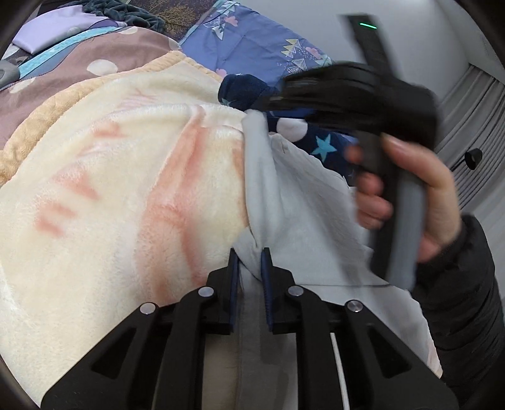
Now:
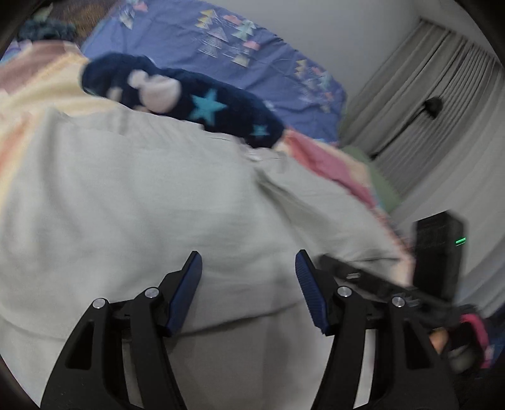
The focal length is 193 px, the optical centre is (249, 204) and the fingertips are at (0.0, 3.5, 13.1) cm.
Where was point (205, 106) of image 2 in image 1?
[322, 146]
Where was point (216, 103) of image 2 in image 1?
[330, 146]
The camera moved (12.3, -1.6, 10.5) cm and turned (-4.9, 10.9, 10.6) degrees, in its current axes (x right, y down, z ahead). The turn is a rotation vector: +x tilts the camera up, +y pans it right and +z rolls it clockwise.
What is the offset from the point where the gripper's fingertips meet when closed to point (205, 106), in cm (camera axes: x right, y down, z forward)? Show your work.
Match in image 1: (322, 146)
Lens distortion: too large to triangulate
Depth ~ 26.8 cm
Right of the camera ~ -6.8 cm
Down from the camera ~ -15.2 cm
Offset = (right, down, depth) - fingertips = (-6.8, -15.2, 26.8) - (0.0, 3.5, 13.1) = (-6.8, -18.7, 13.7) cm
Between the fingers? no
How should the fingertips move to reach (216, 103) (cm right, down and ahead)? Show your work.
Match in image 1: (330, 146)
Lens distortion: too large to triangulate
Depth ~ 27.1 cm
Right of the camera ~ -5.2 cm
Down from the camera ~ -15.8 cm
Offset = (right, down, depth) - fingertips = (-5.2, -15.8, 27.1) - (0.0, 3.5, 13.1) = (-5.2, -19.3, 14.0) cm
Between the fingers? no
